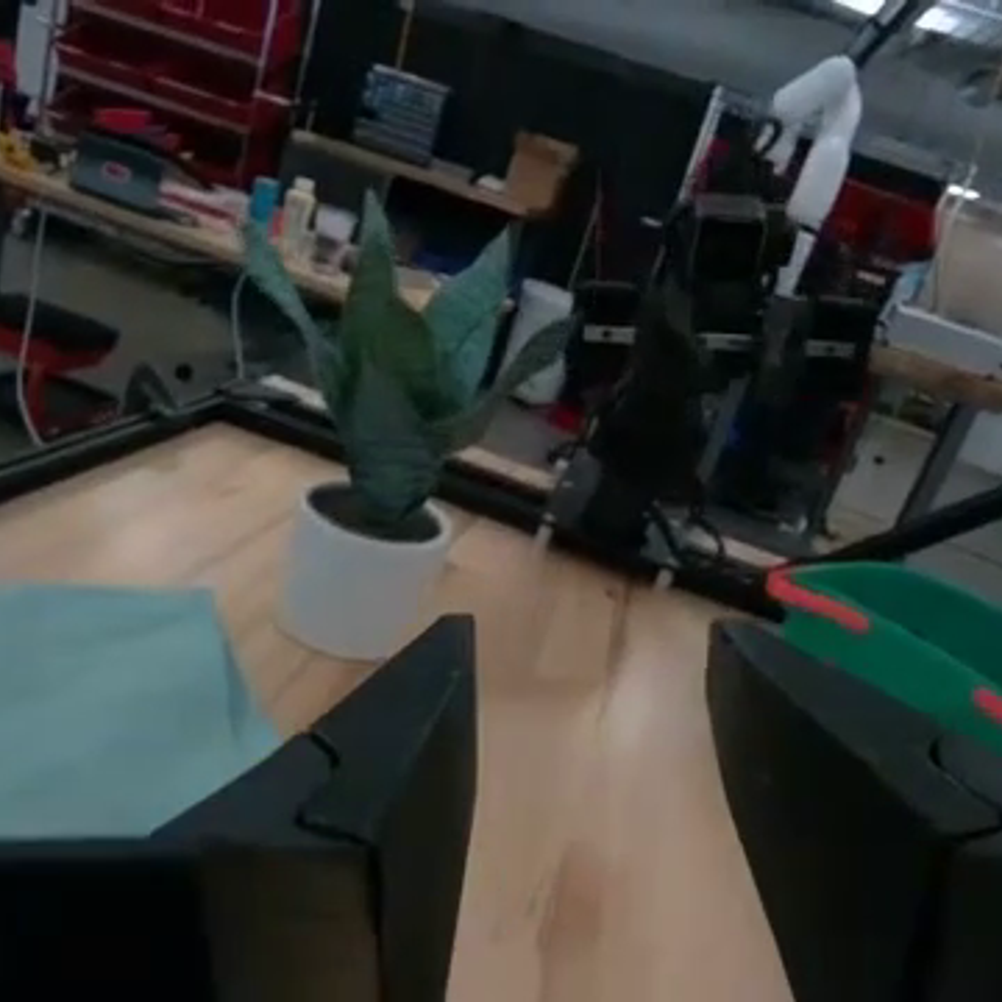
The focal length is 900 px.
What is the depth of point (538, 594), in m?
0.677
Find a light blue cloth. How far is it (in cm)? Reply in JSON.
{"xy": [101, 722], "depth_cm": 38.7}
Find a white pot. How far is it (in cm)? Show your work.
Position in the image: (360, 583)
Edge pixels: (291, 559), (429, 591)
Size in pixels = sqrt((429 - 291)^2 + (591 - 559)^2) = 142 px
Actual size ≈ 8.0 cm
Depth = focal length * actual size / size in pixels = 900 * 8.0 / 142 = 50.7 cm
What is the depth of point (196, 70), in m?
3.860
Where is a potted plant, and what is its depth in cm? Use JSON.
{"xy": [399, 363], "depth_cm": 45.1}
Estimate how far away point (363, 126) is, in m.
4.175
